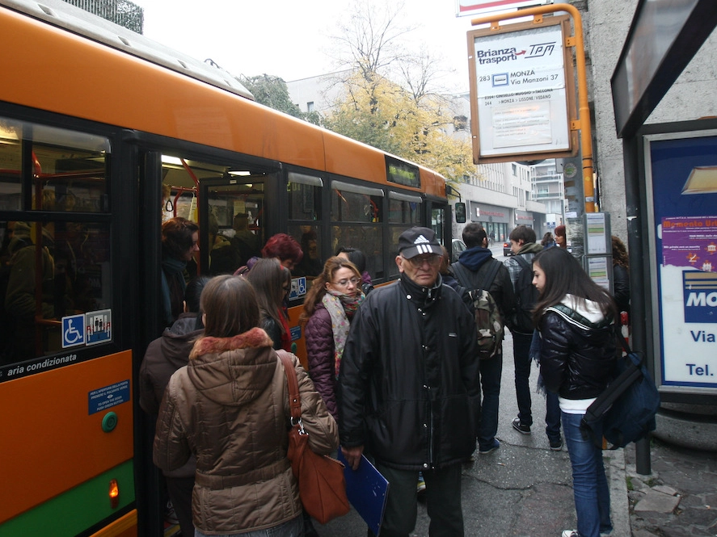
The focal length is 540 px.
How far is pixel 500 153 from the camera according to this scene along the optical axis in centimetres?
627

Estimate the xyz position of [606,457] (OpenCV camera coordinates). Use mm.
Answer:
(2175, 1660, 4747)

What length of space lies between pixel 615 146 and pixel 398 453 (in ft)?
17.8

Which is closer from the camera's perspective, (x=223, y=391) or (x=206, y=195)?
(x=223, y=391)

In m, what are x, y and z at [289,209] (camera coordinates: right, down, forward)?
(-0.60, -0.51, 4.62)

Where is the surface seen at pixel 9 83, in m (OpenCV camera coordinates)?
(-1.53, -0.81, 2.32)

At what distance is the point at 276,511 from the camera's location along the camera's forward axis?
7.20 ft

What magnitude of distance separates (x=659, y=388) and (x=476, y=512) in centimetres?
180

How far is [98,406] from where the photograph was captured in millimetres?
2710

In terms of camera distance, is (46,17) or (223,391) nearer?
(223,391)

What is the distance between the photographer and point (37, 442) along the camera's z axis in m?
2.37

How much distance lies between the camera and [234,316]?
2.16 m

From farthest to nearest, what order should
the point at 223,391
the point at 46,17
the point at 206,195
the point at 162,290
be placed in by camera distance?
the point at 206,195, the point at 162,290, the point at 46,17, the point at 223,391

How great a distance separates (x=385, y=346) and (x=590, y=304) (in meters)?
1.26

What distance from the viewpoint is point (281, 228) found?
4495 mm

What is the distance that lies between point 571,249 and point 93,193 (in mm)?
4230

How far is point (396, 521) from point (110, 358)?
5.65ft

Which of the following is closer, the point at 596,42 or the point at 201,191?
the point at 201,191

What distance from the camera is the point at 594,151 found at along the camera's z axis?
8299mm

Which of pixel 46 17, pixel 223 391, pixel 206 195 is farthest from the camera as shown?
pixel 206 195

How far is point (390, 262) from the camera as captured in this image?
22.8 feet

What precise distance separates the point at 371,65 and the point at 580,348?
90.7 ft

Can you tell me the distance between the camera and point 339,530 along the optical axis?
377cm
